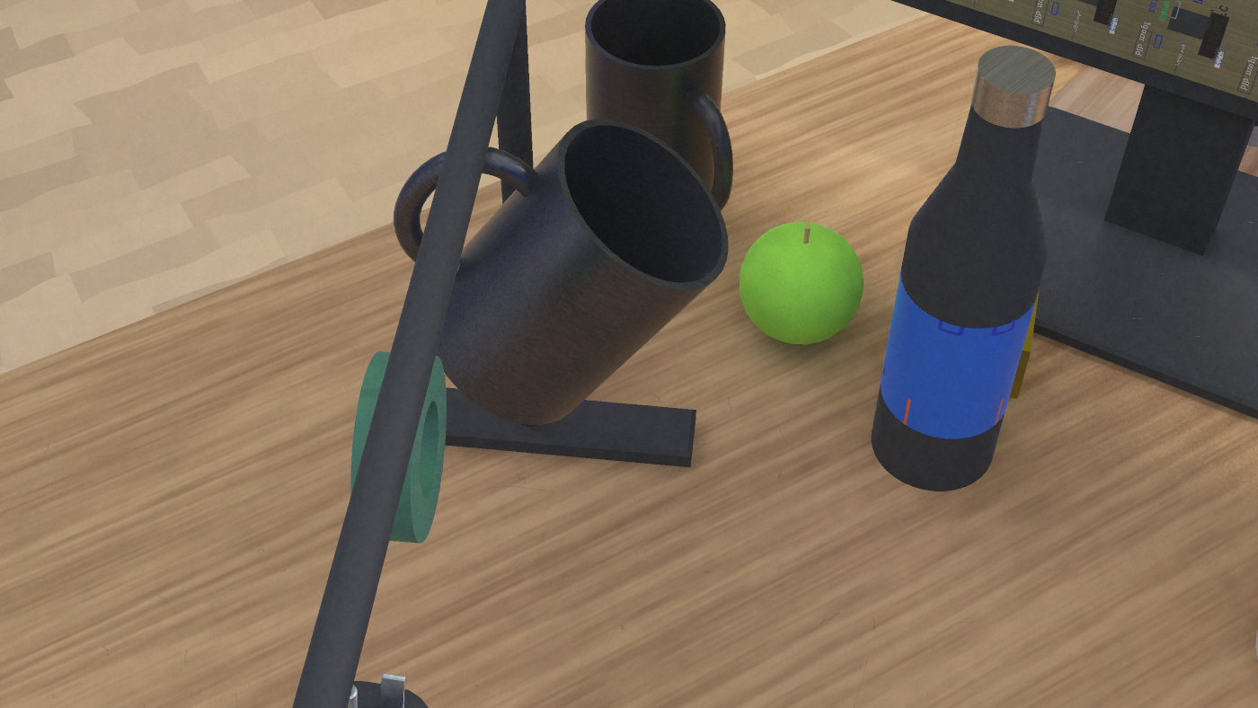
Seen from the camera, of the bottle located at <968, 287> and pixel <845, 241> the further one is pixel <845, 241>.
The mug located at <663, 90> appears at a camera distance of 33in.
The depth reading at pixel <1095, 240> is 36in.
